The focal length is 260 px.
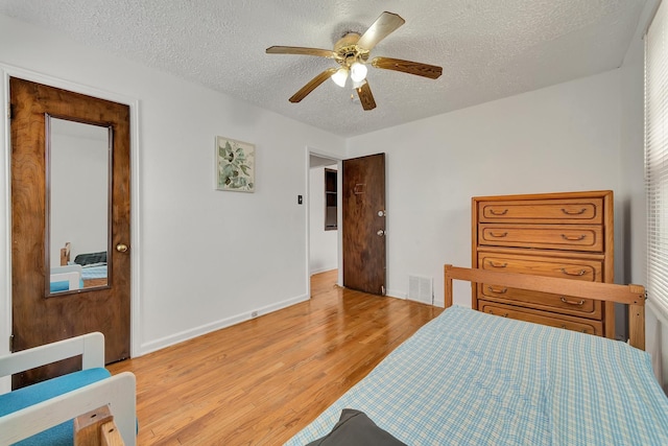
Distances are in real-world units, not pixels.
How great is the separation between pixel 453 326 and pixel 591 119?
97.5 inches

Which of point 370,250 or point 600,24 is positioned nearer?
point 600,24

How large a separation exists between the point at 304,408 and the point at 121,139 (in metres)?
2.38

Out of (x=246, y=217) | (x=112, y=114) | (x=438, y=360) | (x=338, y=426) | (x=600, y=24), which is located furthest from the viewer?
(x=246, y=217)

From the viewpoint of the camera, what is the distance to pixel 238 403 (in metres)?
1.62

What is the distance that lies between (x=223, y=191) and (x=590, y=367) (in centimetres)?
288

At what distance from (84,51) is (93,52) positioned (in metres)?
0.05

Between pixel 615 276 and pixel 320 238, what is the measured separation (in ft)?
14.3

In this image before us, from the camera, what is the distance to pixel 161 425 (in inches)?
56.9

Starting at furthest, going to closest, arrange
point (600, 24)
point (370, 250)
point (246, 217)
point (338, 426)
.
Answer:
point (370, 250), point (246, 217), point (600, 24), point (338, 426)

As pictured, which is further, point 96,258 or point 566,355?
point 96,258

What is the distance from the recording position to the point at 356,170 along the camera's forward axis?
13.1 feet

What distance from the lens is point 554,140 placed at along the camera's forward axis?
258cm

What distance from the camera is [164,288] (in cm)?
231

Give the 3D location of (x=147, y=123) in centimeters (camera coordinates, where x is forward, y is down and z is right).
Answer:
(222, -83, -157)

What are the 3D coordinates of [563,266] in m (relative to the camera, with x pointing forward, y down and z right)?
(2.03, 0.34, 1.77)

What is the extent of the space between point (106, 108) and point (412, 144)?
10.4 feet

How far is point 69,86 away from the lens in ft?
6.10

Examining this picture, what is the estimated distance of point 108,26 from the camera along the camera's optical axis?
1738 millimetres

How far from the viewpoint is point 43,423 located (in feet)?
2.49

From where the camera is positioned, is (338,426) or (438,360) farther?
(438,360)

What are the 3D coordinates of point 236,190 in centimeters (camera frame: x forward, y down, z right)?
(280, -34, -104)

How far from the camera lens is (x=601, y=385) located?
3.13 ft
